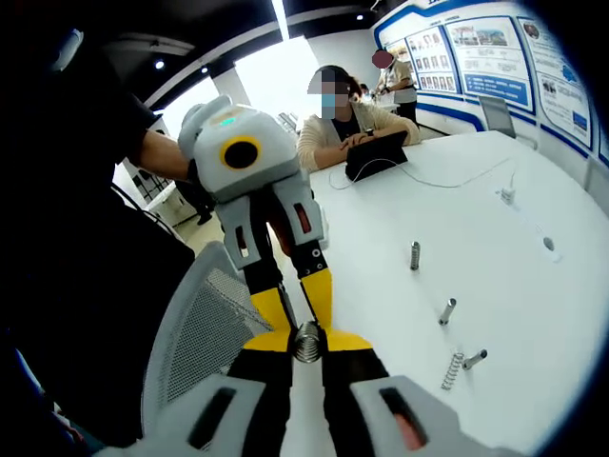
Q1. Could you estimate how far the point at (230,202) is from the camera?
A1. 155 mm

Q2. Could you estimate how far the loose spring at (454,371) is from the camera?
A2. 161 mm

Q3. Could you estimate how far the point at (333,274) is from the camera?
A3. 367 mm

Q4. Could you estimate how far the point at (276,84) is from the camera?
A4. 3358 mm

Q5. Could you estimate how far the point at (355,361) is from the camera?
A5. 69 mm

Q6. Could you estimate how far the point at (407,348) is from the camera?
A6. 217 mm

